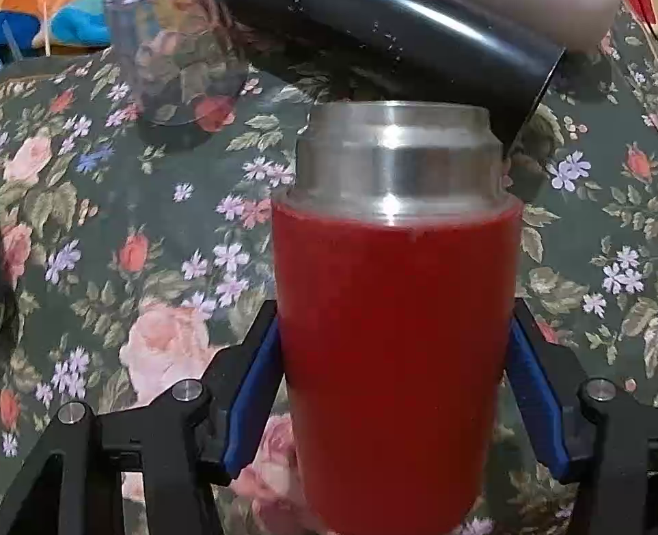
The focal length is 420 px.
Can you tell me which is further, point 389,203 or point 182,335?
point 182,335

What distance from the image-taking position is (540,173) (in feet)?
0.625

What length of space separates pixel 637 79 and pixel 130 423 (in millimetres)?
416

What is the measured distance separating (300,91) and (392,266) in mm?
171

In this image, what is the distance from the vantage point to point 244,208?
199 mm

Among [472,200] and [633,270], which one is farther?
[633,270]

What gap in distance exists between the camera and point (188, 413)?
76 mm

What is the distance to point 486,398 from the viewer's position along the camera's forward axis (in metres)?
0.095

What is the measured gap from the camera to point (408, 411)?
8.9 cm

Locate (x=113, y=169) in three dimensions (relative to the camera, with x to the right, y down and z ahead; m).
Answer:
(-0.126, -0.050, 0.214)

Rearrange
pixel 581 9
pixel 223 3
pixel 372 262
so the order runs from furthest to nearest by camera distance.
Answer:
pixel 223 3 > pixel 581 9 > pixel 372 262

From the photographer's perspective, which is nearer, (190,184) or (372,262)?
(372,262)

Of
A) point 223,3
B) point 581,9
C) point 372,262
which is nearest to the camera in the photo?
point 372,262

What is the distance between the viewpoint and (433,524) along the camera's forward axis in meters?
0.099

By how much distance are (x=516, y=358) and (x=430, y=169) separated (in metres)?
0.052

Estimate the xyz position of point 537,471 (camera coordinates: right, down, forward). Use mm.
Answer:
(83, 91, 149)

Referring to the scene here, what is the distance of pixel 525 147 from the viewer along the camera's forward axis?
196 millimetres

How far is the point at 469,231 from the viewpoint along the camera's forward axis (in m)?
0.079

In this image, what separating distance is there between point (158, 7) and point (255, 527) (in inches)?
9.08

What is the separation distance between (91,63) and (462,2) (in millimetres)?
258

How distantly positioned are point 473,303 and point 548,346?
0.024 meters

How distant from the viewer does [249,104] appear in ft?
0.717

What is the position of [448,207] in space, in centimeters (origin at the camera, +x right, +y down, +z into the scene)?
(2.4, -1.2, 8.2)
